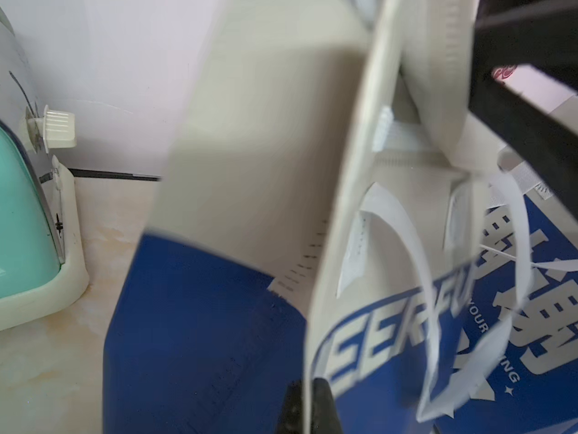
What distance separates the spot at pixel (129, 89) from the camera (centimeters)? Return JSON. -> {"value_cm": 38.8}
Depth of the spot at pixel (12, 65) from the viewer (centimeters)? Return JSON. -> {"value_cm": 23.4}
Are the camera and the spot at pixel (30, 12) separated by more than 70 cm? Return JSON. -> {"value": false}
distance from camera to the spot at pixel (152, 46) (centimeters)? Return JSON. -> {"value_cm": 36.6}
